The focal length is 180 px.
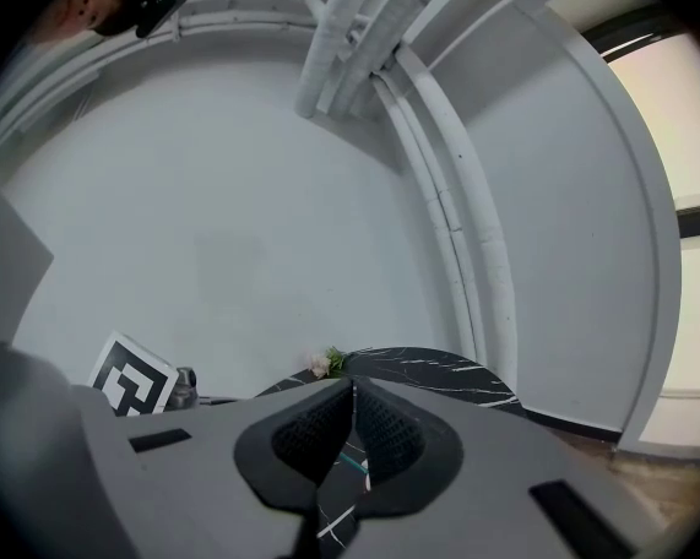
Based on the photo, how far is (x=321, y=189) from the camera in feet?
2.902

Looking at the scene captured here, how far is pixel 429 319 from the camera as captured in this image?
1067 mm

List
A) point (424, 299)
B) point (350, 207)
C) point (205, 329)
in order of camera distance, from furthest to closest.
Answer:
point (424, 299), point (350, 207), point (205, 329)

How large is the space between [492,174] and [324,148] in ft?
2.802

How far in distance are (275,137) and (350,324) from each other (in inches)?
41.13

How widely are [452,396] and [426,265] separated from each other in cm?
85.8

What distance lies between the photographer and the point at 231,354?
25.97 inches

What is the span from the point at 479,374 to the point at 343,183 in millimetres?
1007

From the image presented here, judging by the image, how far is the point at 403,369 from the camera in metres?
0.539

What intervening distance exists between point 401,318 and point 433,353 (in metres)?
0.419

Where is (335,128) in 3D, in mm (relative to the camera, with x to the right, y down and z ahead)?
(-93, -925, 957)

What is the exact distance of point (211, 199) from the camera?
68.3 cm

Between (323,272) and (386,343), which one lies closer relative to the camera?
(323,272)

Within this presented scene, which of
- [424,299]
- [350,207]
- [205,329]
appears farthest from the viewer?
[424,299]

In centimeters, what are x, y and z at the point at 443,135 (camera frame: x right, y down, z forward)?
(35.9, -56.6, 57.6)

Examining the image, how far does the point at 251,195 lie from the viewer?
752 mm

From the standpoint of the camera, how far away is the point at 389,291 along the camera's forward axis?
38.26 inches

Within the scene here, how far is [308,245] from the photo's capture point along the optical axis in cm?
83.1

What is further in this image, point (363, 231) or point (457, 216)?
point (363, 231)

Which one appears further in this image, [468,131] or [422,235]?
[422,235]

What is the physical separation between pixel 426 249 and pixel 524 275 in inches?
22.09

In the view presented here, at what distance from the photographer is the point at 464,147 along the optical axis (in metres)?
0.522

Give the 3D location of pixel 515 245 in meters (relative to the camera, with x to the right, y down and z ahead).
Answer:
(0.714, -0.153, 0.637)
